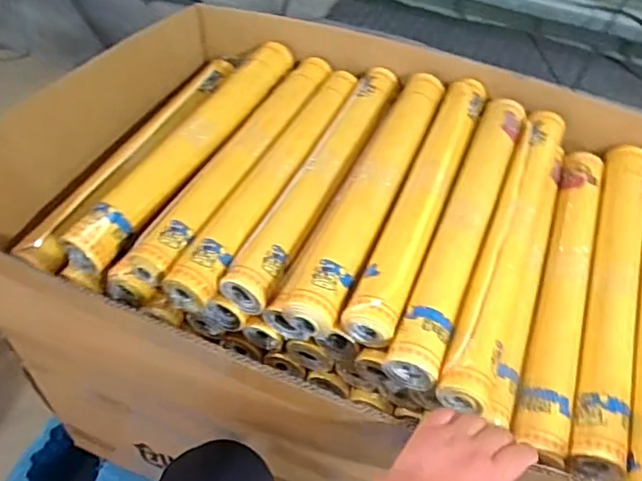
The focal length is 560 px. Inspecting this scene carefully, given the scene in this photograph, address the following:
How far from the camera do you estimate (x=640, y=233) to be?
29.89 inches

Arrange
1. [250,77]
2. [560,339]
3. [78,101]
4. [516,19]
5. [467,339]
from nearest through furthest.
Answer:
[467,339] → [560,339] → [78,101] → [250,77] → [516,19]

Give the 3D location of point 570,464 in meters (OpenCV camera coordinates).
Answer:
(0.266, 0.239, 0.591)

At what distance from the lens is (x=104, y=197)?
0.80m

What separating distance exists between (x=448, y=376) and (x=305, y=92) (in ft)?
1.76

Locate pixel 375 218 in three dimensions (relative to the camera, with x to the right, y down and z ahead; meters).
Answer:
(0.071, -0.029, 0.734)

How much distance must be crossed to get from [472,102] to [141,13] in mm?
1289

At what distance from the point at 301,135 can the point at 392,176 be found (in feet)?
0.56

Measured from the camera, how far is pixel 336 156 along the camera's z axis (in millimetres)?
829

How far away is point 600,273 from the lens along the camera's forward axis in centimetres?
73.1

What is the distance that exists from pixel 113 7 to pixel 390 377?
1.58 metres

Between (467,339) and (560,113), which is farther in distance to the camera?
(560,113)

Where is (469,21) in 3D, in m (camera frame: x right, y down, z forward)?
(0.404, -0.596, 1.517)

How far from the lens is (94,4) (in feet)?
5.70

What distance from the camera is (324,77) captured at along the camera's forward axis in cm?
94.8

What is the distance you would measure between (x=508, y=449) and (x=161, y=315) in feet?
1.58

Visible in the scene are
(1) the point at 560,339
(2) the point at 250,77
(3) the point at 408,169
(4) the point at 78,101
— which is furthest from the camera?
(2) the point at 250,77

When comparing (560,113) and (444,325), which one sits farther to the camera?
(560,113)

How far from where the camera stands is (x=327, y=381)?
738 mm

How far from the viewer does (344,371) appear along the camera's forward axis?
71.1 cm

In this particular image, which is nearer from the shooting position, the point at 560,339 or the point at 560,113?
the point at 560,339

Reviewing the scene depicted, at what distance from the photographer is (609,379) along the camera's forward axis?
0.64m

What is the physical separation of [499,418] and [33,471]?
2.869ft
